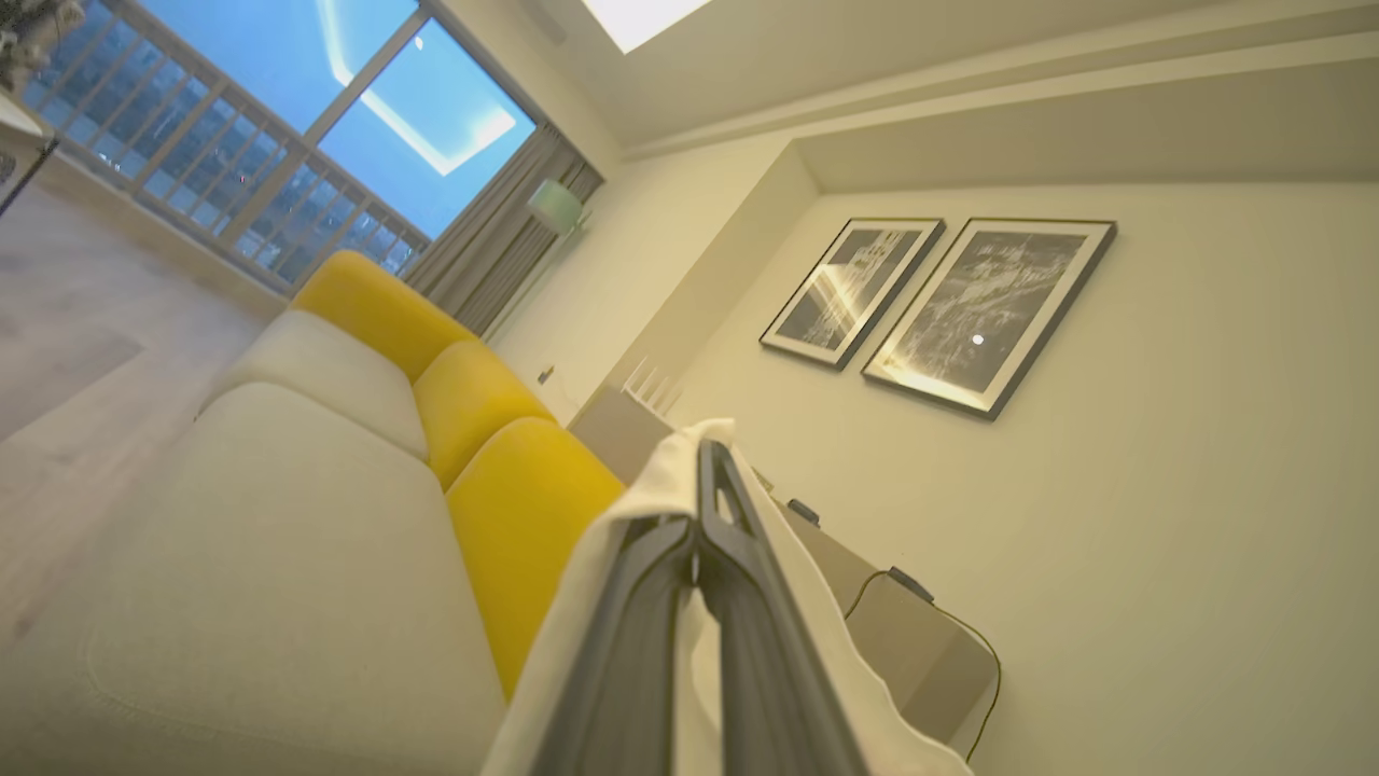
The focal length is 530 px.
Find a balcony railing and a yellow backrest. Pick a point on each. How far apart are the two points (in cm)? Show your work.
Balcony railing: at (159, 122), depth ≈ 271.4 cm
Yellow backrest: at (533, 488), depth ≈ 130.2 cm
Difference in the image plane ≈ 309.7 cm
Depth difference = 271.4 - 130.2 = 141.2 cm
Distance = √(difference in the image plane² + depth difference²) = √(309.7² + 141.2²) = 340.4 cm
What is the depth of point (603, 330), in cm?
235.0
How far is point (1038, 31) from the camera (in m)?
1.500
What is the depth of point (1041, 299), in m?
1.357
